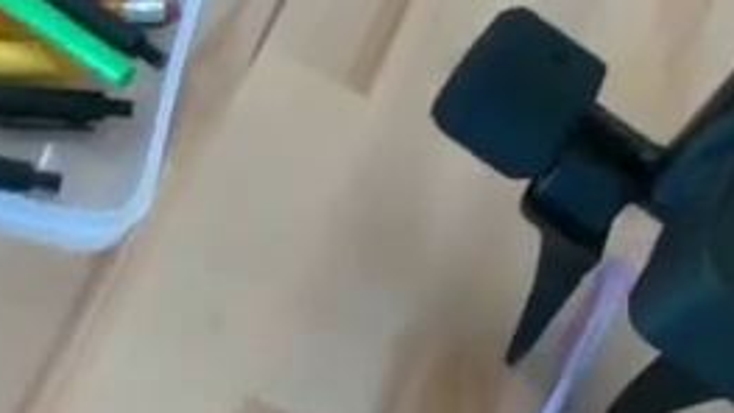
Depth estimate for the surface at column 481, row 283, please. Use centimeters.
~34.4 centimeters

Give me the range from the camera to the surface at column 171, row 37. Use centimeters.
~33.6 centimeters

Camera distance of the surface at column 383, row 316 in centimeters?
~32.3 centimeters

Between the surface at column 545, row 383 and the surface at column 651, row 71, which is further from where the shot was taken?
the surface at column 651, row 71

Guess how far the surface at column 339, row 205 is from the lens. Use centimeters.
~33.8 centimeters

